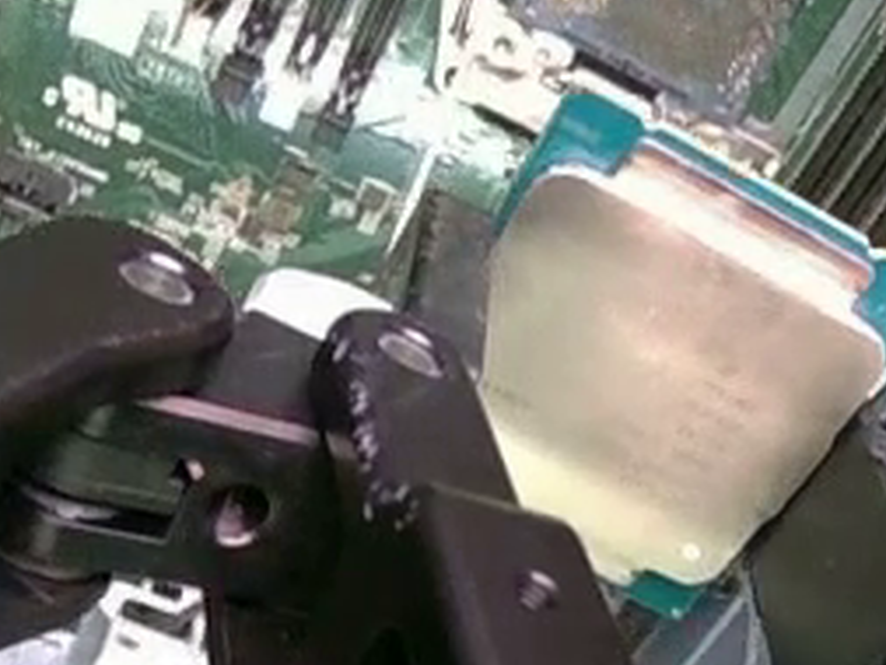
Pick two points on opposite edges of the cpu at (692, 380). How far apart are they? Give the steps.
True span ≈ 4.3 cm
Edge pixels: (487, 255), (822, 459)
Apparent span = √((822 − 487)² + (459 − 255)²) = 392 px
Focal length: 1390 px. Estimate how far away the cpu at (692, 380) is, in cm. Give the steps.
Depth = focal length × true span ÷ apparent span = 1390 × 4.3 ÷ 392 = 15.2 cm
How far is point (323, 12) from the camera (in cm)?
26.9
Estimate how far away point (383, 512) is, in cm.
9.3
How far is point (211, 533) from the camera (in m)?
0.104
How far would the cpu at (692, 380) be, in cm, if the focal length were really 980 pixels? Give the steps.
Depth = focal length × true span ÷ apparent span = 980 × 4.3 ÷ 392 = 10.8 cm
